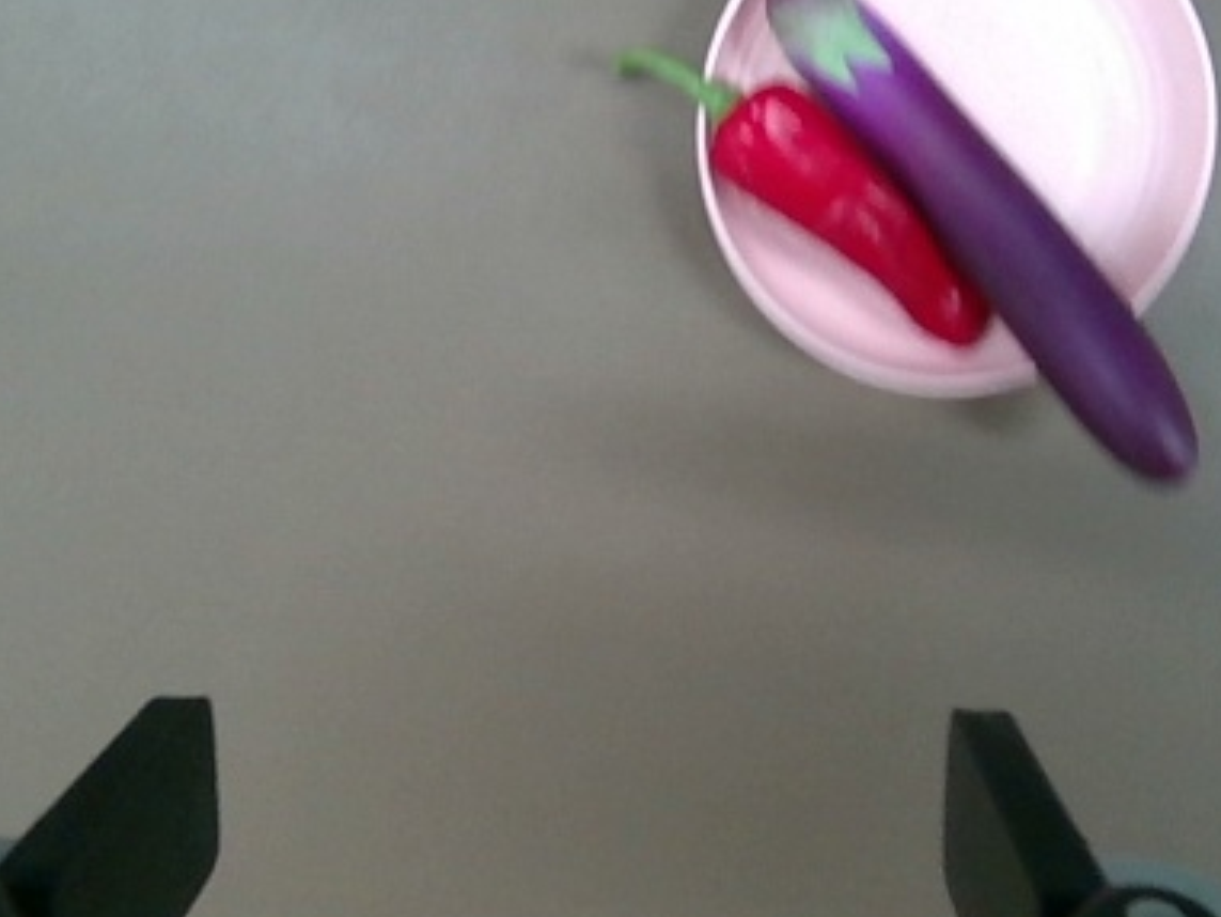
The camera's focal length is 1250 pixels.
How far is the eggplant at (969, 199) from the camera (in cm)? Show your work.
True span ≈ 3.5 cm
Edge pixels: (934, 228), (1011, 166)
Apparent span = √((1011 - 934)² + (228 - 166)²) = 99 px
Depth = focal length · true span / apparent span = 1250 · 3.5 / 99 = 44.2 cm
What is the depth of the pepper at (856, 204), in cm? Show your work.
True span ≈ 16.1 cm
Edge pixels: (648, 48), (988, 304)
Apparent span = √((988 - 648)² + (304 - 48)²) = 426 px
Depth = focal length · true span / apparent span = 1250 · 16.1 / 426 = 47.2 cm
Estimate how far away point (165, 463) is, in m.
0.502
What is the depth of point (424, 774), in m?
0.524
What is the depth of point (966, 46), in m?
0.488
